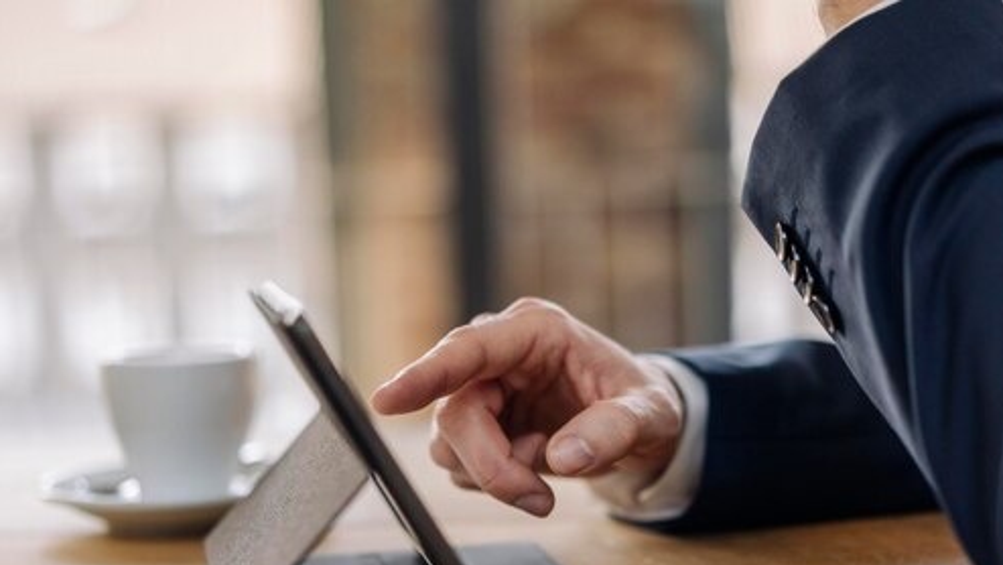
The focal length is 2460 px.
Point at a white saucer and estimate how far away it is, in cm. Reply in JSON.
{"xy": [143, 511], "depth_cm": 141.7}
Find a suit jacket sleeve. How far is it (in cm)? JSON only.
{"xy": [792, 442], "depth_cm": 143.7}
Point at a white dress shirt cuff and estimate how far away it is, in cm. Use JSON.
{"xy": [679, 470], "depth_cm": 139.8}
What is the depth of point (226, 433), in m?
1.466
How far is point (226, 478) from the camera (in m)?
1.470
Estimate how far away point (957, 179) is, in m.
1.149
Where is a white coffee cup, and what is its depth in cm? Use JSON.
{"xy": [181, 417], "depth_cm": 145.7}
